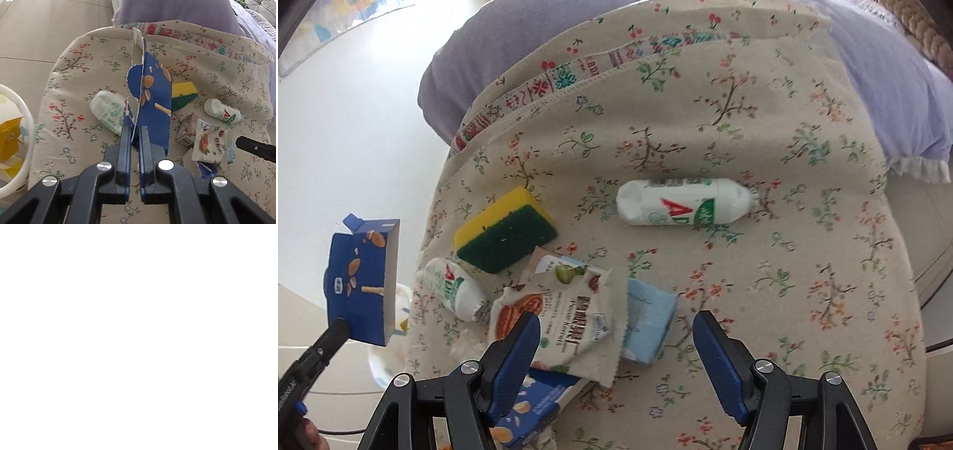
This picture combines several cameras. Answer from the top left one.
[request] Say which is nearer to the lens: the floral cloth at (84, 67) or the flattened blue snack box at (151, 90). Reply in plain English.
[reply] The flattened blue snack box, it seems.
[request] Estimate depth: the spot at pixel (82, 80). Reply in plain English.
[reply] Estimated at 27.5 centimeters.
[request] what depth is the spot at pixel (125, 145) at
Reply in plain English.
[reply] Roughly 10.0 centimeters from the viewpoint.
[request] camera distance: the spot at pixel (114, 164) less than the spot at pixel (24, 16)?
[reply] Yes.
